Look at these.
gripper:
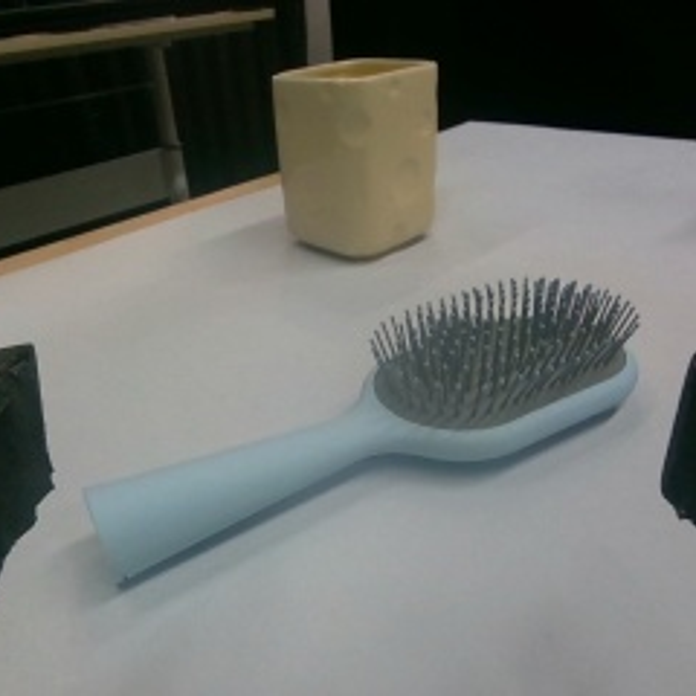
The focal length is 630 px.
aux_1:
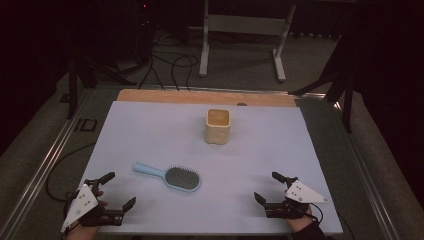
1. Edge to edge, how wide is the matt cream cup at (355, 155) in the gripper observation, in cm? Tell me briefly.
The matt cream cup at (355, 155) in the gripper observation: about 10.1 cm.
